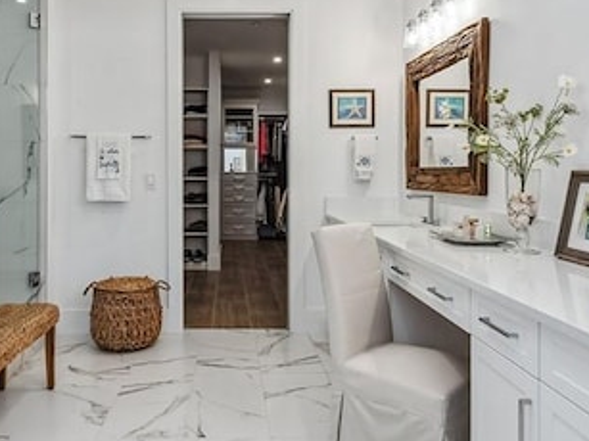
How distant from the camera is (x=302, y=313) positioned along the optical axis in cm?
398

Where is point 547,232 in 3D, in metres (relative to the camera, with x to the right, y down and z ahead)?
(0.99, 0.04, 2.24)

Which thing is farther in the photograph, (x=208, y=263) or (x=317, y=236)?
(x=208, y=263)

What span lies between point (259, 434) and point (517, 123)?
1813 millimetres

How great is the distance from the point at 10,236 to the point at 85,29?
1.56m

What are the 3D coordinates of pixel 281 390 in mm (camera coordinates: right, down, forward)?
(-94, 924, 3022)

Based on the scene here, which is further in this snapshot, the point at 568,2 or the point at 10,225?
the point at 10,225

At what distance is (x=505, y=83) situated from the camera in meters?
2.59

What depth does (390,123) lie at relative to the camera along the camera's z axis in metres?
3.93

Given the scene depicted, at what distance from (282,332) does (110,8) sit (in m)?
2.69

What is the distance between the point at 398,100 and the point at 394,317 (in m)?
1.90

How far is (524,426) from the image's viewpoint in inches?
57.5

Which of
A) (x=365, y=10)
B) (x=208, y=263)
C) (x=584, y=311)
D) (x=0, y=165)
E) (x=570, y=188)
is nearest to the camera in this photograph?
(x=584, y=311)

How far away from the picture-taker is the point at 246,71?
7.23 metres

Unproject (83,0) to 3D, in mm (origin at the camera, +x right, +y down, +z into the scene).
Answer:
(-1534, -1592, 3603)

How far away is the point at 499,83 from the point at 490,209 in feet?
2.04

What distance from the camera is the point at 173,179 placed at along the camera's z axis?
378 centimetres

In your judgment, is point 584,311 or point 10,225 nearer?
point 584,311

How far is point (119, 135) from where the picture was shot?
3.68m

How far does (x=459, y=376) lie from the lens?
78.0 inches

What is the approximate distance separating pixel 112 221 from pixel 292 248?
133 cm

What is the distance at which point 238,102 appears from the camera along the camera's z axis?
27.1 feet

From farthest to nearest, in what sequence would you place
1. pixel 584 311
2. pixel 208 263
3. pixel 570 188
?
pixel 208 263 → pixel 570 188 → pixel 584 311
